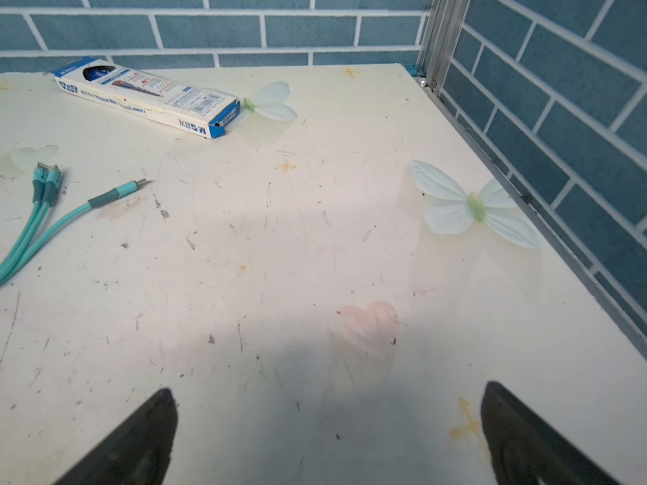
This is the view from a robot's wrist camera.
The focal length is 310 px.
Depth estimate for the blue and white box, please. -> about 27.9 cm
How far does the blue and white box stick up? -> about 1.8 cm
